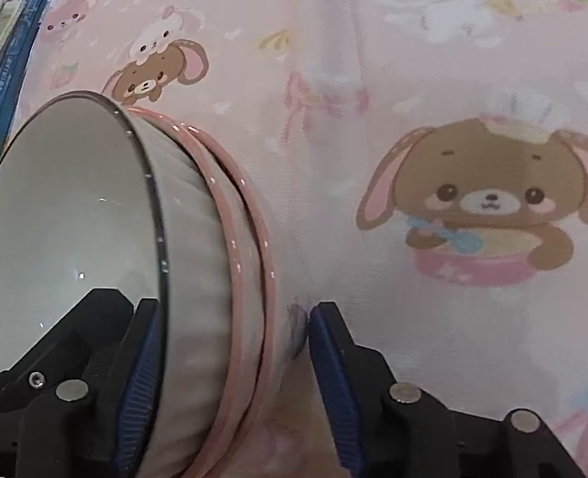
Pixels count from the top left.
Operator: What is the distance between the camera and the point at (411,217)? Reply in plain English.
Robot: Somewhere near 0.136 m.
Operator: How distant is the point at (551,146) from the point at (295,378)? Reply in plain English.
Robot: The distance is about 0.117 m.
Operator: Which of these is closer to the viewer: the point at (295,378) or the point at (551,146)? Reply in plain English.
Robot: Pretty sure it's the point at (551,146).
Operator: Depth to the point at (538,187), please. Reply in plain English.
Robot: That's 0.115 m.
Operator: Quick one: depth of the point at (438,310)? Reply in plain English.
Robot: About 0.127 m.
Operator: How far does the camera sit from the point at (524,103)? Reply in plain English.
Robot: I'd say 0.120 m.
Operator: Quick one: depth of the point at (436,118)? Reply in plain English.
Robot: Roughly 0.135 m from the viewpoint.
